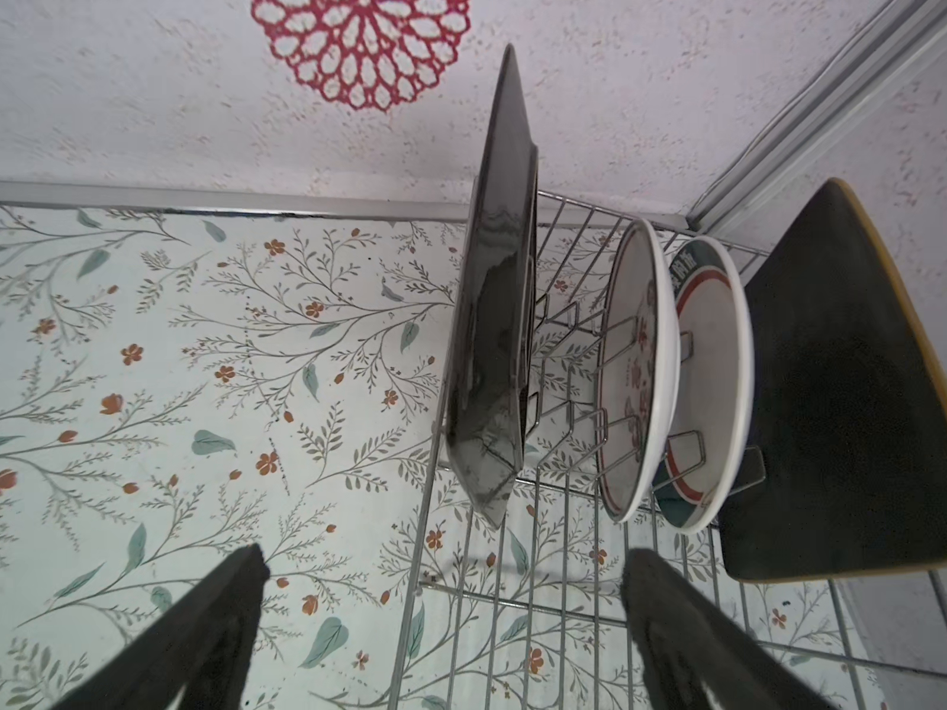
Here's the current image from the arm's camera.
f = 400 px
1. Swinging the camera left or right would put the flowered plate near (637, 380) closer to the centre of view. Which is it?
right
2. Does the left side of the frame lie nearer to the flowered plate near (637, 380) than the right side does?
no
